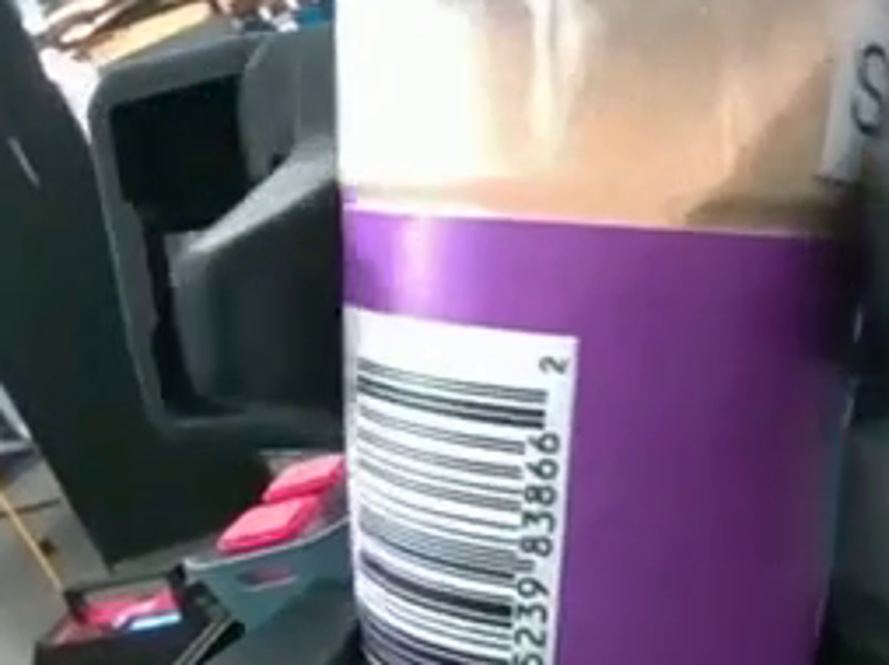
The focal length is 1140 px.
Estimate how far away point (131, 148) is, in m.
0.154
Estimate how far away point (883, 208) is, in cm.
8.4
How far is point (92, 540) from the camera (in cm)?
372.5
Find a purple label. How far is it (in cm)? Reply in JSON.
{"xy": [596, 393], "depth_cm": 7.7}
